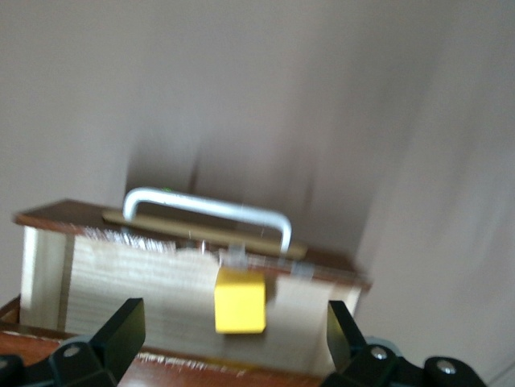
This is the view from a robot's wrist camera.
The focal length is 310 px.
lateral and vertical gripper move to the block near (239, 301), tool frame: left: 0.008 meters, then down: 0.065 meters
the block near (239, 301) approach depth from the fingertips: 0.145 meters
